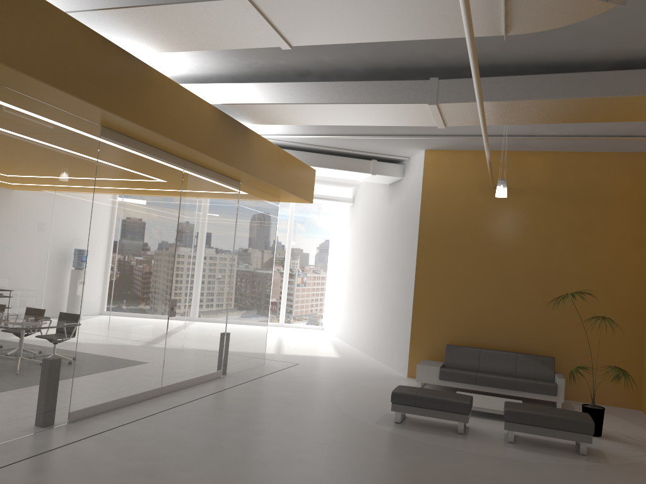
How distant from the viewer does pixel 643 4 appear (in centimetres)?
500

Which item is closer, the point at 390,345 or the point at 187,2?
the point at 187,2

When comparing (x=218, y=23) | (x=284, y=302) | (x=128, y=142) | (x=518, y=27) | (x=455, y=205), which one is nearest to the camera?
(x=518, y=27)

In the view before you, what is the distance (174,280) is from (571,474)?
5.41m

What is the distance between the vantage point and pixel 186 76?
8016mm

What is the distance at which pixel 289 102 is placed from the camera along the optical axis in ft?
24.1

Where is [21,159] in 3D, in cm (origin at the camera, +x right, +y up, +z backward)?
(-284, 78, -527)

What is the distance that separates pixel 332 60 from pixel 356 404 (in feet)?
15.8

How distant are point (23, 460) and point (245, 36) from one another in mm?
4387

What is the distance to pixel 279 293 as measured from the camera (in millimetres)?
18537

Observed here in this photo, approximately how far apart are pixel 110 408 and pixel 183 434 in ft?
4.09

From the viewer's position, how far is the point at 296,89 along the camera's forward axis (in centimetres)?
732

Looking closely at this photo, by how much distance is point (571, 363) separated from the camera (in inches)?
394

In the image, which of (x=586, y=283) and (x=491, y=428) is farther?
(x=586, y=283)

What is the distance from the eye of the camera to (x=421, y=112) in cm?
713

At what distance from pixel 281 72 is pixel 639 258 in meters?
7.00

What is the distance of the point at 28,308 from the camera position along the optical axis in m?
5.46

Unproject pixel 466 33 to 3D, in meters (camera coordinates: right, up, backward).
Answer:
(1.09, 1.58, -4.24)

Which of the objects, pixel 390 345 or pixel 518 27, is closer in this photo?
pixel 518 27

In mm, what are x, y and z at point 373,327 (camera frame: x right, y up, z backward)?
(1208, -2033, -13307)

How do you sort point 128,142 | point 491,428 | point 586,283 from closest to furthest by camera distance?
point 128,142
point 491,428
point 586,283

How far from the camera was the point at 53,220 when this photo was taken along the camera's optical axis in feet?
18.6

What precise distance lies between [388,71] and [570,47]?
7.07 ft
